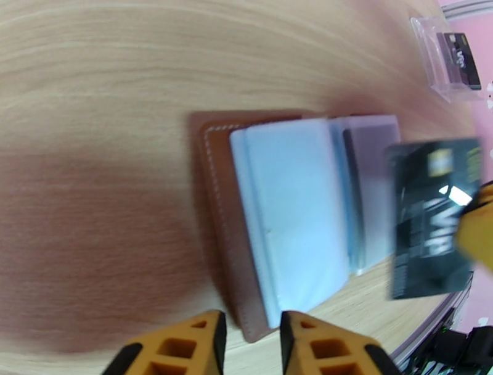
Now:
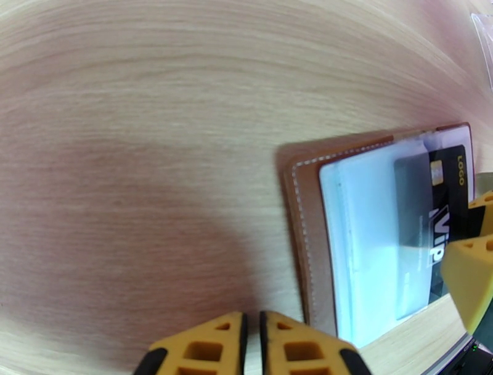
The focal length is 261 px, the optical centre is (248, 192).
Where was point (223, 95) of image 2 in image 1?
[177, 98]
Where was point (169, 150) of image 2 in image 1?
[137, 140]
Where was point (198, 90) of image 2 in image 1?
[159, 94]
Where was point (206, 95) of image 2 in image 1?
[165, 98]
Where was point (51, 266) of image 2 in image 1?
[38, 240]
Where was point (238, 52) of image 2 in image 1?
[189, 65]
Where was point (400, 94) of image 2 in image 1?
[326, 93]
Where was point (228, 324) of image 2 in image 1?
on the gripper
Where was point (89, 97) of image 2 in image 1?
[76, 99]
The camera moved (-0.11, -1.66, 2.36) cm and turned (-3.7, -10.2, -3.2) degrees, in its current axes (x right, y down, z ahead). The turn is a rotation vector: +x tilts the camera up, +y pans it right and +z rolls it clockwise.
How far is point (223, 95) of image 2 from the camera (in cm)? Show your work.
Same point in image 1: (177, 98)
Lens distortion: too large to triangulate
Depth ~ 8.1 cm
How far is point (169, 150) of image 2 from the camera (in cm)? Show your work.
Same point in image 1: (137, 140)
Lens distortion: too large to triangulate
Depth ~ 7.8 cm
